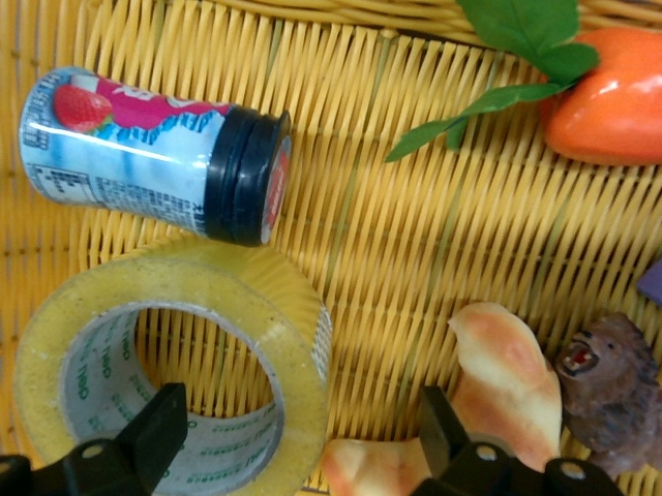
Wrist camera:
For this image, is the croissant toy at x=507, y=383 less than 37 cm away from the camera?
Answer:
yep
How far away from the viewer does the tray at x=433, y=238 sit? Use centimetres.
Answer:
17.0
How distant is the croissant toy at x=507, y=383 from the tray at x=433, y=238? Use centimetres.
Answer:
6.4
Tell me how far into the scene the surface at x=122, y=342 sits, measured from the camera. Use centimetres.
Answer:
17.6
Which has the lower depth value, the surface at x=183, y=444 or the surface at x=125, y=144?
Answer:
surface at x=125, y=144
the camera and the surface at x=433, y=458 less than 5.8 cm apart?
Answer:
nope
